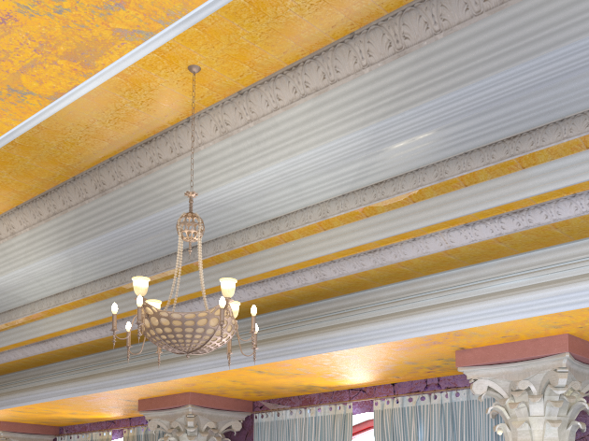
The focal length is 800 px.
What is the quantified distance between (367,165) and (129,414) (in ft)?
22.7

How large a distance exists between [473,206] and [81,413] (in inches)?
306

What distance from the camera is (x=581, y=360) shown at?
21.9ft

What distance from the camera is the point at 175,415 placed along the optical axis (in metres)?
9.77

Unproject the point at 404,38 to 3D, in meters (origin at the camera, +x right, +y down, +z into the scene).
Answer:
(0.70, -1.11, 5.53)

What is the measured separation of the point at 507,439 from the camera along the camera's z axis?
268 inches

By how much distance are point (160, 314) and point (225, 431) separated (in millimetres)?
5165

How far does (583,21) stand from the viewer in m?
4.86

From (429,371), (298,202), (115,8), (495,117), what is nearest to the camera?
(115,8)

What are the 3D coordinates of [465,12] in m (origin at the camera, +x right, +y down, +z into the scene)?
(1.02, -1.20, 5.25)

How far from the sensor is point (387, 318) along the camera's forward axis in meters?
6.74

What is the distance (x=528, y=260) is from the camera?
6293 millimetres

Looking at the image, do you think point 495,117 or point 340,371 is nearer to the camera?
point 495,117

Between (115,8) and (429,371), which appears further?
(429,371)

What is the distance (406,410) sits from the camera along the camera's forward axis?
841cm

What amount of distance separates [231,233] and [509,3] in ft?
10.4

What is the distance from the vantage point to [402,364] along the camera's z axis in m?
7.73

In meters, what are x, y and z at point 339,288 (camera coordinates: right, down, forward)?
(0.41, 0.60, 7.24)

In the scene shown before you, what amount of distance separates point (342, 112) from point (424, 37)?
798mm

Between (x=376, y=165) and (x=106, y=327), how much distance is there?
13.8 feet

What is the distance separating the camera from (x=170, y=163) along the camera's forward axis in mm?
7104

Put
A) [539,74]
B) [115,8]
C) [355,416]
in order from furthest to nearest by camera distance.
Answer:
[355,416] → [539,74] → [115,8]
